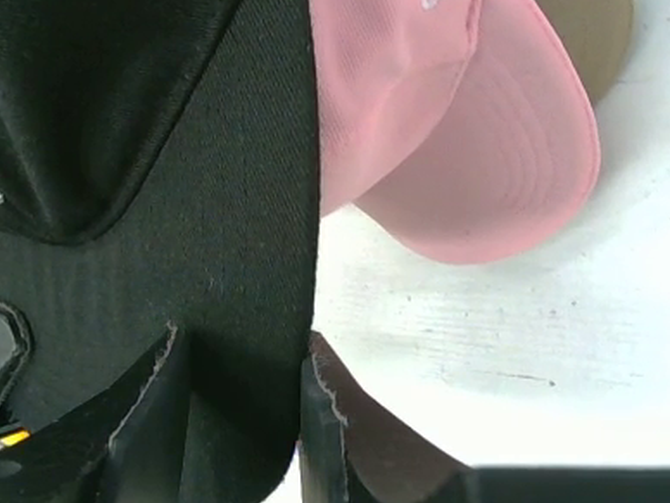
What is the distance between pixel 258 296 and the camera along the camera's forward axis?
0.130m

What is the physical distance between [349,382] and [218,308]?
3.8cm

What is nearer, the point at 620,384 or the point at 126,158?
the point at 126,158

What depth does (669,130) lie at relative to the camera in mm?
282

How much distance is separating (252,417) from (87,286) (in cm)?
6.1

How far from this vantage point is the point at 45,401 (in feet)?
0.704

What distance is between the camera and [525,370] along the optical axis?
0.337 meters

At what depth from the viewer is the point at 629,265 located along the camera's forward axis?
0.983 ft

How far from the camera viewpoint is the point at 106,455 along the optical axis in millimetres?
78

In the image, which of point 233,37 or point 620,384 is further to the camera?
point 620,384

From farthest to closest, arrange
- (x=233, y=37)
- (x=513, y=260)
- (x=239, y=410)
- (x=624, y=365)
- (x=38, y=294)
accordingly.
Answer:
(x=513, y=260), (x=624, y=365), (x=38, y=294), (x=239, y=410), (x=233, y=37)

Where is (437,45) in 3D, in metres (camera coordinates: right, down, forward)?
(0.022, -0.044, 0.149)

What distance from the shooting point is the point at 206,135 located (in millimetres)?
126

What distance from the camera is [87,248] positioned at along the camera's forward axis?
16.2cm

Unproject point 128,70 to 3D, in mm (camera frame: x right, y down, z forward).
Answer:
(-39, -34, 124)

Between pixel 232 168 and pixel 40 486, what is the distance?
0.238 ft

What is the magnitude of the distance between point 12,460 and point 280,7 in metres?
0.081

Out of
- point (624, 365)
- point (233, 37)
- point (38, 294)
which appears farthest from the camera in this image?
point (624, 365)

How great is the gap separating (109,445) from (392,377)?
0.319 metres

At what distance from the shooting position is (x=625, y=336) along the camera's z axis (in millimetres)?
305

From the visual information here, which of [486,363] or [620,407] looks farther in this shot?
[486,363]

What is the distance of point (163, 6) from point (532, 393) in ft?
0.907

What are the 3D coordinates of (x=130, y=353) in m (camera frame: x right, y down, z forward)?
(-0.051, 0.025, 0.163)
